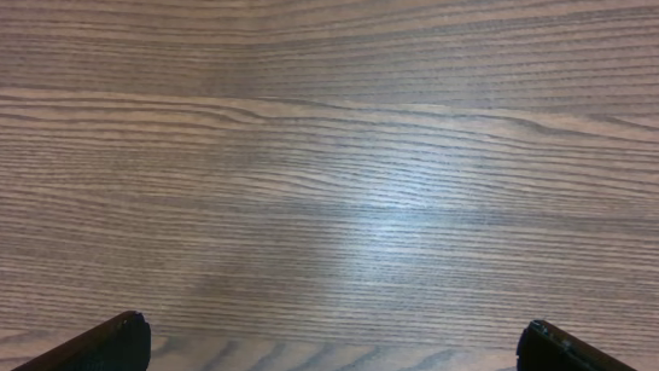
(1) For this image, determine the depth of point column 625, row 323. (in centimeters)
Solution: About 25.2 cm
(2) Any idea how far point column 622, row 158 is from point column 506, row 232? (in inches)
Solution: About 4.0 in
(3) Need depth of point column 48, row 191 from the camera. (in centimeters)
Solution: About 26.3 cm
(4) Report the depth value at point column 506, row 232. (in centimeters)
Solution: About 26.1 cm
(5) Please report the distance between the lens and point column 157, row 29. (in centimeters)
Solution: About 28.3 cm
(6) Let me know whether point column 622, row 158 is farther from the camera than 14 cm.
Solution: Yes
